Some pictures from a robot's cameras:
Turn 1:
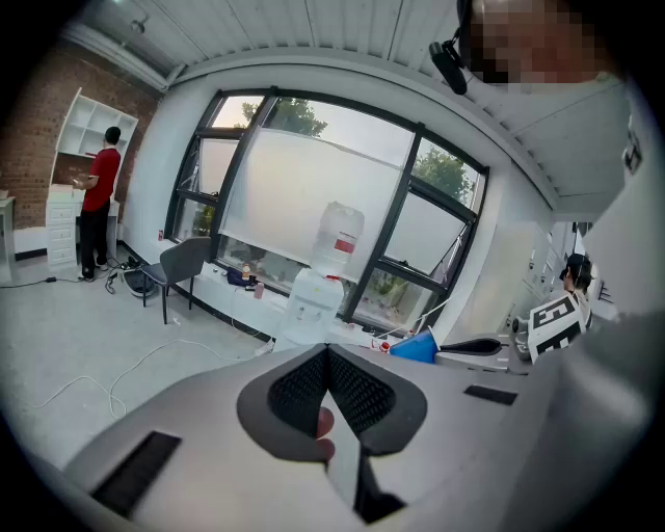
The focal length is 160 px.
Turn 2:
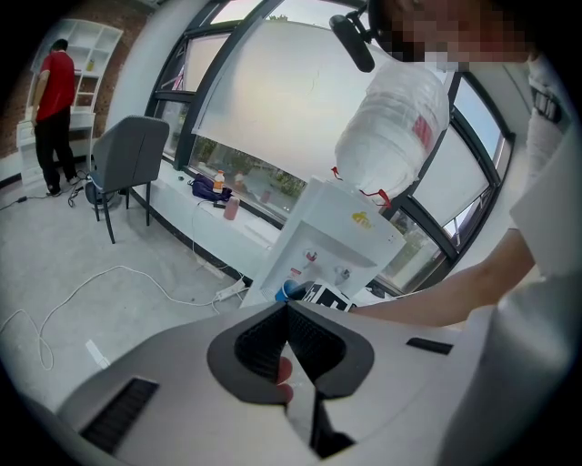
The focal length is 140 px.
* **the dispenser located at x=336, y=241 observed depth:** 1.1 feet.
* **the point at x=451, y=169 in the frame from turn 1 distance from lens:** 4.3 feet.
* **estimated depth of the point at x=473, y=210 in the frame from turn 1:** 4.5 feet.
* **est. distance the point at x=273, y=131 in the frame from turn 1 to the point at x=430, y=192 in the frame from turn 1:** 5.8 feet.
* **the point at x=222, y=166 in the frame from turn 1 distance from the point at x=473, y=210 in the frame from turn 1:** 9.7 feet.
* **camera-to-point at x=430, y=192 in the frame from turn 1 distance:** 4.3 feet.
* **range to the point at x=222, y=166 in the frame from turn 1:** 4.8 feet.
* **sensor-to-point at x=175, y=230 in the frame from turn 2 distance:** 2.9 feet.
